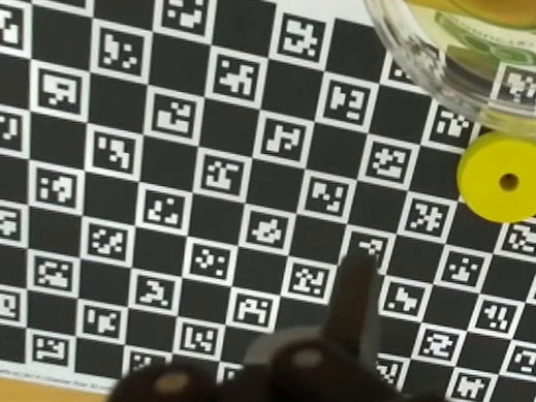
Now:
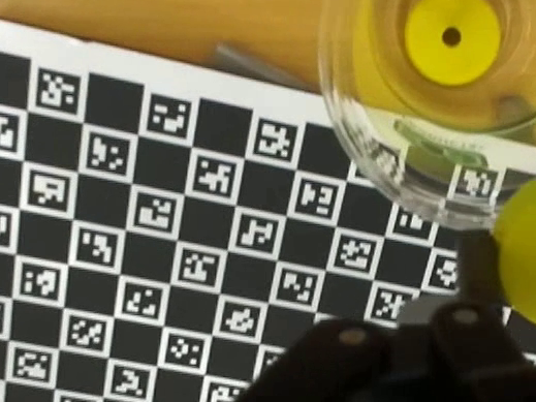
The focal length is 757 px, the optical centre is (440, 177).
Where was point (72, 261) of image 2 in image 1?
[89, 167]
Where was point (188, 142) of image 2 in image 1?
[207, 39]
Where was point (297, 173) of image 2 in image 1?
[326, 74]
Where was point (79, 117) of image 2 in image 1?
[87, 11]
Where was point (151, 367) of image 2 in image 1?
[175, 277]
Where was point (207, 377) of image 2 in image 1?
[234, 289]
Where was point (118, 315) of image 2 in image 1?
[139, 224]
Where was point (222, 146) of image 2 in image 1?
[244, 44]
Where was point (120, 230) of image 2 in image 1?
[137, 135]
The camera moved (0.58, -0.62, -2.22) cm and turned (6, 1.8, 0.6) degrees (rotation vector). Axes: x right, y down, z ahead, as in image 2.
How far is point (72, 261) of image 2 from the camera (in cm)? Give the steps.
Match in image 1: (89, 167)
Lens distortion: small
With the camera's turn undone = (89, 167) rotated by (-6, -1.8, -0.6) degrees = (58, 251)
Parallax in x = 58 − 72 = -14 px
Pixels from centre = 58 − 440 = -382 px
Depth = (focal length × move right − pixels from centre × move ahead) / parallax = (757 × 0.58 − (-382) × (-2.22)) / (-14) = (439.06 − 848.04) / (-14) = -408.98 / (-14) = 29.2 cm
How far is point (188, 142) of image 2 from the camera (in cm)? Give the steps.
Match in image 1: (207, 39)
Lens distortion: small
With the camera's turn undone = (207, 39) rotated by (-6, -1.8, -0.6) degrees = (183, 121)
Parallax in y = 121 − 142 = -21 px
Pixels from centre = 121 − 177 = -56 px
Depth = (focal length × move down − pixels from centre × move ahead) / parallax = (757 × (-0.62) − (-56) × (-2.22)) / (-21) = (-469.34 − 124.32) / (-21) = -593.66 / (-21) = 28.3 cm
